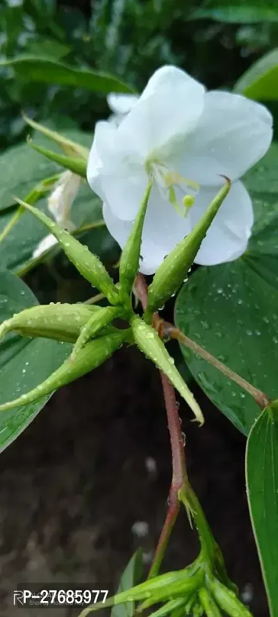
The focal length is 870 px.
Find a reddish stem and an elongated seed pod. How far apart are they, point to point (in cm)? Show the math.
Reddish stem: pixel (174, 447), depth ≈ 22.0 cm
Elongated seed pod: pixel (181, 257), depth ≈ 20.0 cm
Offset across the image ≈ 4.7 cm
Depth offset = 22.0 - 20.0 = 2.0 cm
Straight-line distance = √(offset across the image² + depth offset²) = √(4.7² + 2.0²) = 5.1 cm
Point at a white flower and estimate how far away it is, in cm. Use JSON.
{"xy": [181, 166], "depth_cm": 25.6}
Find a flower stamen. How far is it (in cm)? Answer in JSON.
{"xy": [173, 186], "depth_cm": 25.6}
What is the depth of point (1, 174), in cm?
32.4
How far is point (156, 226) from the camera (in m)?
0.249
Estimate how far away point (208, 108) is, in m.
0.240
